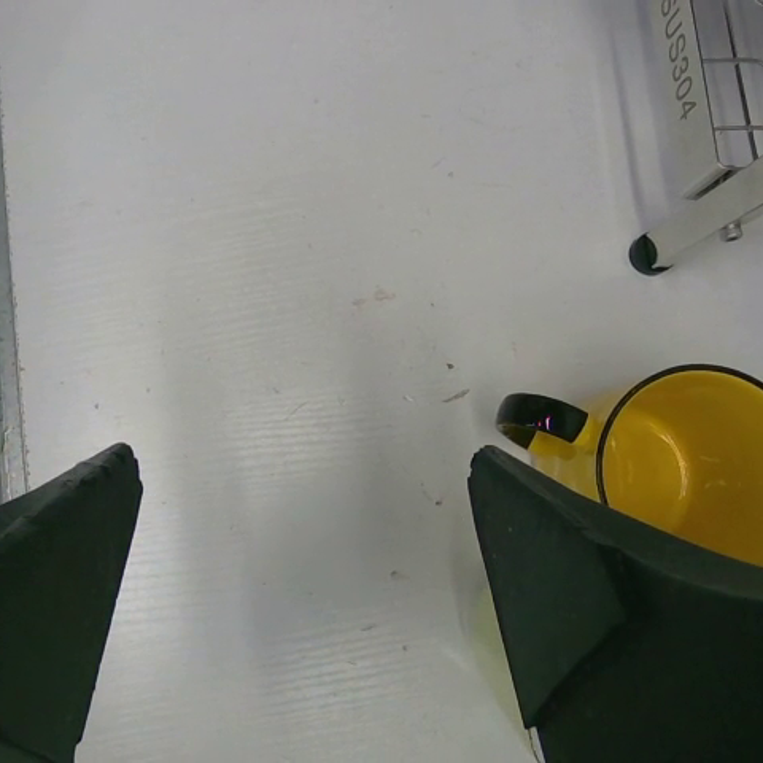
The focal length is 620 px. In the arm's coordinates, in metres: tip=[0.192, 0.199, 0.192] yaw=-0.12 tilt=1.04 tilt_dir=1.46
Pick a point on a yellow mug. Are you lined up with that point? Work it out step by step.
Yellow mug: at (701, 453)
Spot straight below the gripper: (313, 474)
Offset right in the picture: about 0.191 m
Offset up in the picture: about 0.010 m
Picture right, in the arm's axes = (cos(yaw), sin(yaw)) = (cos(-0.12), sin(-0.12)) = (0.993, -0.120)
Picture up, in the arm's axes = (-sin(yaw), cos(yaw)) = (0.120, 0.993)
Move = offset right * picture right + offset up * picture up = 0.191 * (0.993, -0.120) + 0.010 * (0.120, 0.993) = (0.191, -0.013) m
Target = tip + move = (0.192, 0.199) + (0.191, -0.013) = (0.383, 0.186) m
Distance to move = sqrt(0.191^2 + (-0.013)^2) = 0.191 m
Lined up (within 0.02 m)? 0.191 >= 0.02, so no
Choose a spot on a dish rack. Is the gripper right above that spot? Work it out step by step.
Dish rack: at (738, 59)
Spot straight below the gripper: (313, 474)
Offset right in the picture: about 0.205 m
Offset up in the picture: about 0.197 m
Picture right, in the arm's axes = (cos(yaw), sin(yaw)) = (cos(-0.12), sin(-0.12)) = (0.993, -0.120)
Picture up, in the arm's axes = (-sin(yaw), cos(yaw)) = (0.120, 0.993)
Move = offset right * picture right + offset up * picture up = 0.205 * (0.993, -0.120) + 0.197 * (0.120, 0.993) = (0.227, 0.171) m
Target = tip + move = (0.192, 0.199) + (0.227, 0.171) = (0.419, 0.370) m
Distance to move = sqrt(0.227^2 + 0.171^2) = 0.284 m
Lined up (within 0.02 m)? 0.284 >= 0.02, so no
